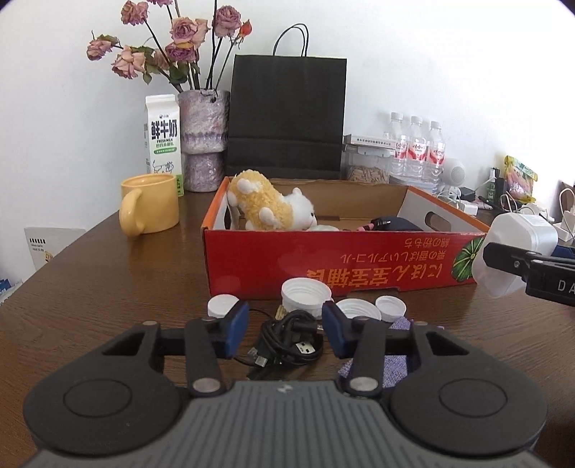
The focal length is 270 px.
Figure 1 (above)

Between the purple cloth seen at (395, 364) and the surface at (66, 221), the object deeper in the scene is the surface at (66, 221).
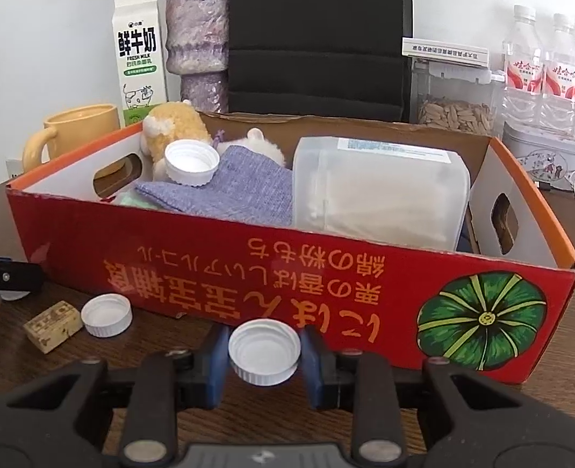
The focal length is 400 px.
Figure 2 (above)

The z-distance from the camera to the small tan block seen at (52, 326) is 19.1 cm.
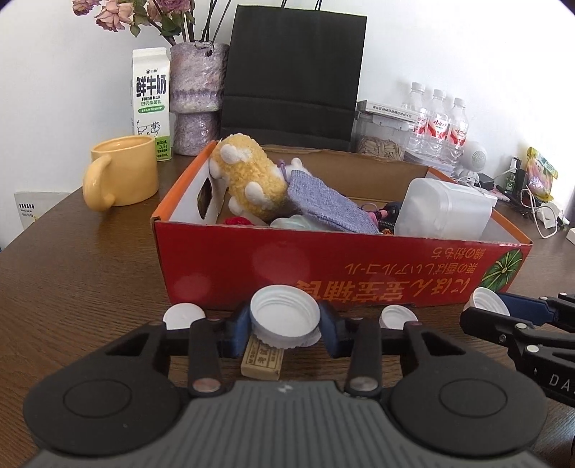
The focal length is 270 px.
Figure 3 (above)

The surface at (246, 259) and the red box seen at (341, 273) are 6.1 cm apart.
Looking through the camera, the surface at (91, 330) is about 14.6 cm away.
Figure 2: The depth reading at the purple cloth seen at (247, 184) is 30.7 cm.
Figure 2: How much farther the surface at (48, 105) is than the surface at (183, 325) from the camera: 69.2 cm.
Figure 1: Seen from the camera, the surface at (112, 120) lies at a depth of 61.7 cm.
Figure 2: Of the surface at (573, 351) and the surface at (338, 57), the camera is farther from the surface at (338, 57).
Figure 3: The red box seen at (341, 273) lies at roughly 16.9 cm from the camera.
